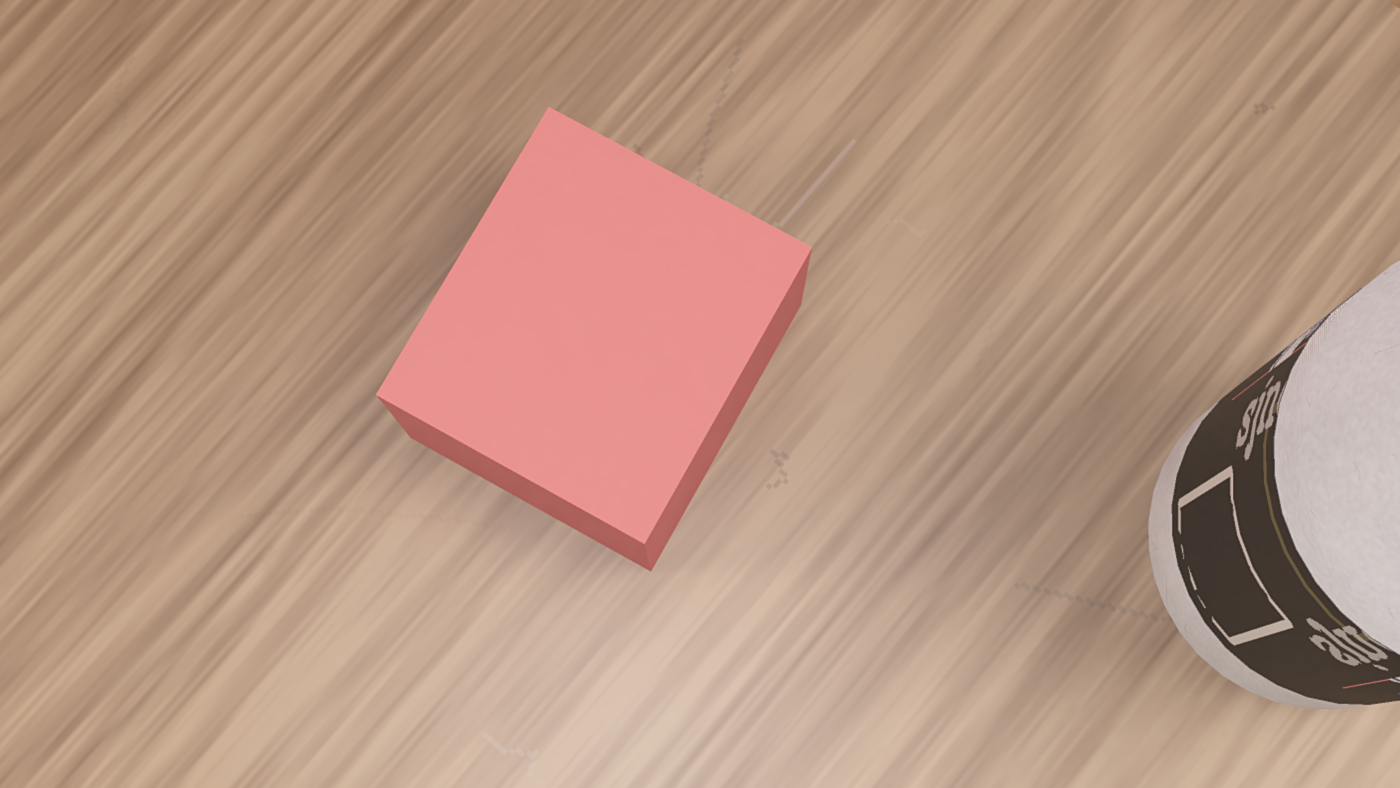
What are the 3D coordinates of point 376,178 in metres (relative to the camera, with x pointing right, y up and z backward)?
(-0.048, 0.032, -0.299)

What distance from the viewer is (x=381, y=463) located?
0.291 m

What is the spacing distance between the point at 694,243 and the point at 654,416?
24 mm

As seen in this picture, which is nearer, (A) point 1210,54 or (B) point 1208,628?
(B) point 1208,628

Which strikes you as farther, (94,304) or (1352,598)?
(94,304)

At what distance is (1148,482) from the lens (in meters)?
0.290

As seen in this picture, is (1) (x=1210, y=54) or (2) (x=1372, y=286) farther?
(1) (x=1210, y=54)

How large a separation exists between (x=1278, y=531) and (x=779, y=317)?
7.5 centimetres

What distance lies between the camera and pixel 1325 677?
249 millimetres

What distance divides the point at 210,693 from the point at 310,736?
0.051 feet

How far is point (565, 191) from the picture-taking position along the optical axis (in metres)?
0.266

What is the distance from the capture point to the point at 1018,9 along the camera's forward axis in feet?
0.998

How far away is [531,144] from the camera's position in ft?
0.877

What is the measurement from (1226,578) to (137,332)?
15.7 centimetres

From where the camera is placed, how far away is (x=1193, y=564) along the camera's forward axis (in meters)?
0.264

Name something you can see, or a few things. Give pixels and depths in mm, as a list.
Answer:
- block (598, 337): 262 mm

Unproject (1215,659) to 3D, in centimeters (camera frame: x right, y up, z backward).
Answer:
(7.1, -3.7, -28.0)

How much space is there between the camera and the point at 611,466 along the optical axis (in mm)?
259
